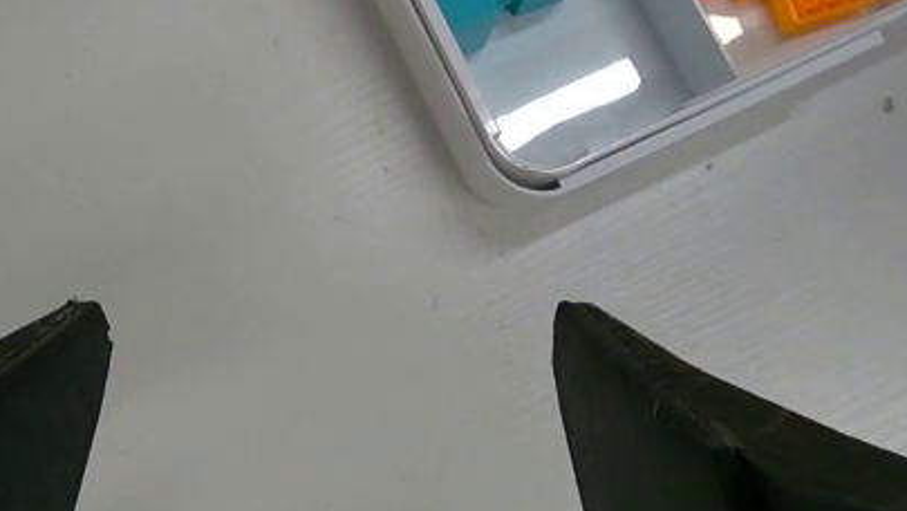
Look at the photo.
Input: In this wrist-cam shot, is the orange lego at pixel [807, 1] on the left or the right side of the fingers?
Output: right
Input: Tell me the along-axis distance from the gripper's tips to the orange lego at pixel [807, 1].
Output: approx. 0.169 meters
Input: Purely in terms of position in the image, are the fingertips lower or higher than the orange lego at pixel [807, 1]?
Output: lower
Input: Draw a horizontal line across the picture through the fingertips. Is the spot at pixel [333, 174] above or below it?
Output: above
